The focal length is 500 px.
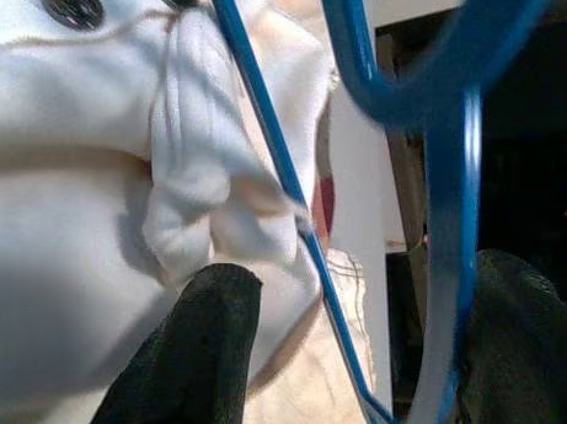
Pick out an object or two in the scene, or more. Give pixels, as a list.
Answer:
- hanger [448,242]

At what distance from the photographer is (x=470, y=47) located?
0.062 metres

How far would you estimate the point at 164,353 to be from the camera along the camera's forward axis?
7.2cm

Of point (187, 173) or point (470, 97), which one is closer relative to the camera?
point (470, 97)

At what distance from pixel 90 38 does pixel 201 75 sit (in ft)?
0.079

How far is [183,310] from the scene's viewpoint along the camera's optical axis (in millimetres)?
82

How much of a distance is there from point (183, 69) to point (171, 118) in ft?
0.042

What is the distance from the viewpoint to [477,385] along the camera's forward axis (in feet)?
0.259

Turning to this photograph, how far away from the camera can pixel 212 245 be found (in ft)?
0.427

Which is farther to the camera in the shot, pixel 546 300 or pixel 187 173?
pixel 187 173

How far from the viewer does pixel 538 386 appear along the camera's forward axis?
0.065 m

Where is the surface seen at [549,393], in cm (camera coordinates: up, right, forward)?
(-2.4, 3.5, 6.3)

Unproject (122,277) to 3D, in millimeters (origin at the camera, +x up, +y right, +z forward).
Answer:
(-14, -35, 110)

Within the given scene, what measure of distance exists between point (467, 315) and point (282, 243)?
0.216 feet

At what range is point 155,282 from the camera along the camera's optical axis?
0.383ft

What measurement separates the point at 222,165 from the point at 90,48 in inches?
1.43

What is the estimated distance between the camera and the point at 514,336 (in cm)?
7.2

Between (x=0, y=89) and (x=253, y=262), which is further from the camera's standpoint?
(x=253, y=262)
